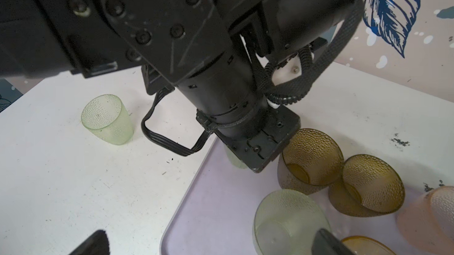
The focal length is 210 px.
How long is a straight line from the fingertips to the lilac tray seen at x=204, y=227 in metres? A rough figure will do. around 0.26 metres
